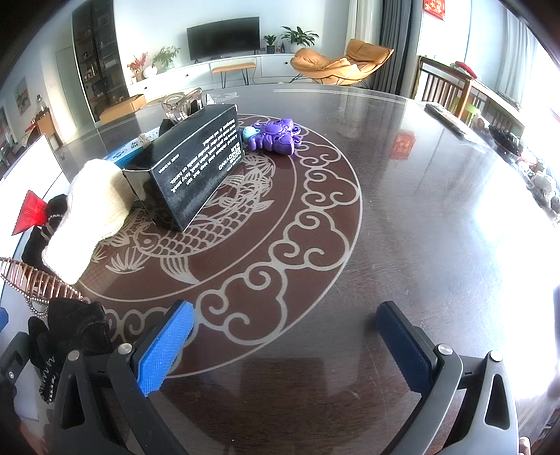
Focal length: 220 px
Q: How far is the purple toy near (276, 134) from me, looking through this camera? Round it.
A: ~19 cm.
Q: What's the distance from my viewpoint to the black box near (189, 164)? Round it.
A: ~13 cm.
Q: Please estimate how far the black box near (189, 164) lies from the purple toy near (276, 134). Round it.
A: ~10 cm.
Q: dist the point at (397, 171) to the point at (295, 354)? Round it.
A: ~20 cm.
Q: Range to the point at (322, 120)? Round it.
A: ~26 cm.
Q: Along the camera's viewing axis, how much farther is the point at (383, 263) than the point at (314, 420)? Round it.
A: ~5 cm.
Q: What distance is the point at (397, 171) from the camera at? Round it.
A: ~19 cm.
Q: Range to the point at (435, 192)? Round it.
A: ~18 cm.
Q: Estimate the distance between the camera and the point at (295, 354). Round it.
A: ~10 cm.
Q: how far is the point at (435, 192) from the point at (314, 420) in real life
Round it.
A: ~22 cm.
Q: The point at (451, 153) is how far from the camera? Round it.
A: ~24 cm.
